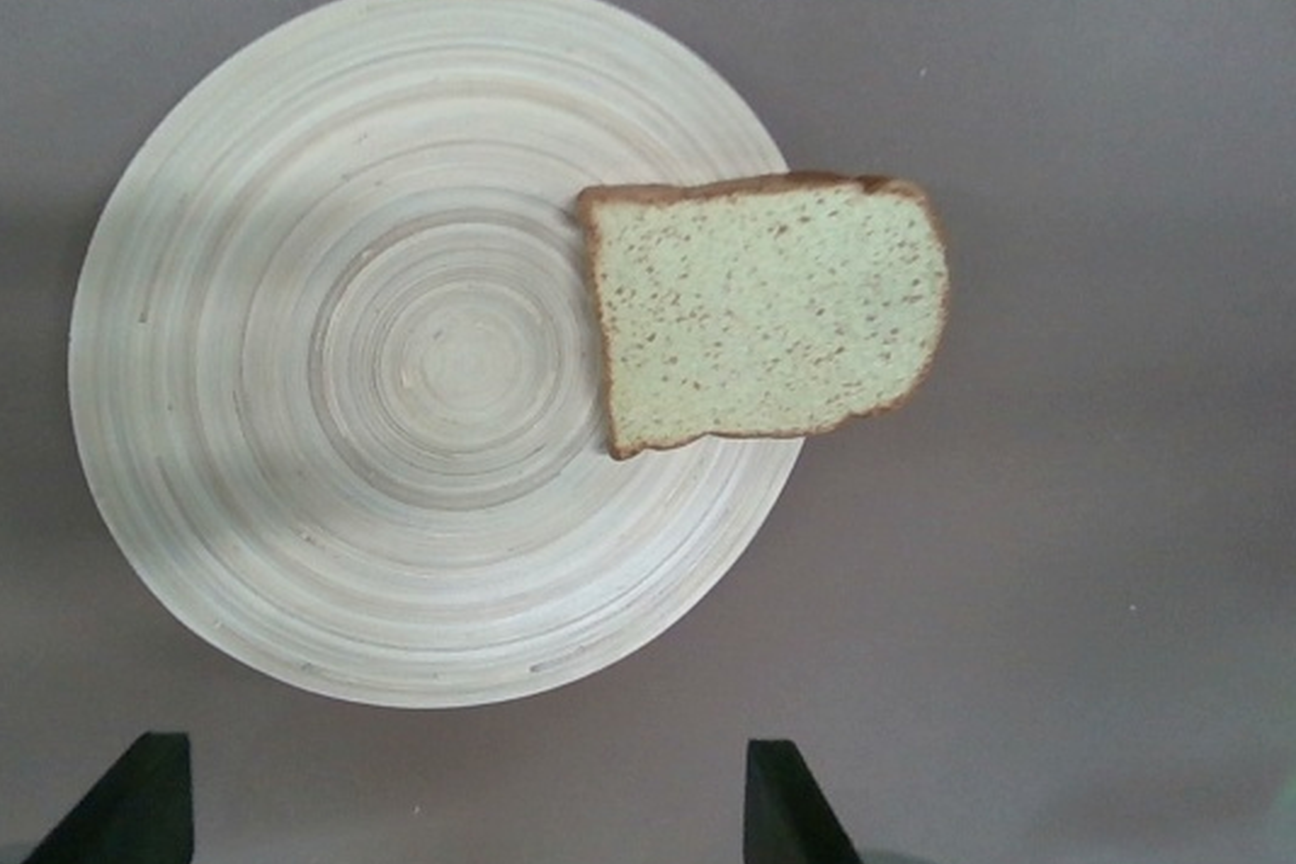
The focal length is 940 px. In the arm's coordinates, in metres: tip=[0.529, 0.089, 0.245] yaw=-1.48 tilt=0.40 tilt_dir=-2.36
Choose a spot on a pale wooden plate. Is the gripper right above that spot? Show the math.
Pale wooden plate: pixel (357, 367)
Where the gripper would land: (346, 338)
Offset right in the image ≈ 0.004 m
Offset up in the image ≈ -0.013 m
Image right, in the arm's axes = (cos(yaw), sin(yaw)) = (cos(-1.48), sin(-1.48)) = (0.091, -0.996)
Image up, in the arm's axes = (-sin(yaw), cos(yaw)) = (0.996, 0.091)
Move = offset right * image right + offset up * image up = 0.004 * (0.091, -0.996) + (-0.013) * (0.996, 0.091) = (-0.013, -0.005) m
New position = tip + move = (0.529, 0.089) + (-0.013, -0.005) = (0.516, 0.084) m
Distance to move = sqrt((-0.013)^2 + (-0.005)^2) = 0.014 m
Lined up (within 0.02 m)? 0.014 < 0.02, so yes
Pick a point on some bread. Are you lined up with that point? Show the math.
Bread: pixel (768, 304)
Where the gripper would land: (346, 338)
Offset right in the image ≈ 0.164 m
Offset up in the image ≈ 0.008 m
Image right, in the arm's axes = (cos(yaw), sin(yaw)) = (cos(-1.48), sin(-1.48)) = (0.091, -0.996)
Image up, in the arm's axes = (-sin(yaw), cos(yaw)) = (0.996, 0.091)
Move = offset right * image right + offset up * image up = 0.164 * (0.091, -0.996) + 0.008 * (0.996, 0.091) = (0.023, -0.163) m
New position = tip + move = (0.529, 0.089) + (0.023, -0.163) = (0.552, -0.074) m
Distance to move = sqrt(0.023^2 + (-0.163)^2) = 0.165 m
Lined up (within 0.02 m)? 0.165 >= 0.02, so no
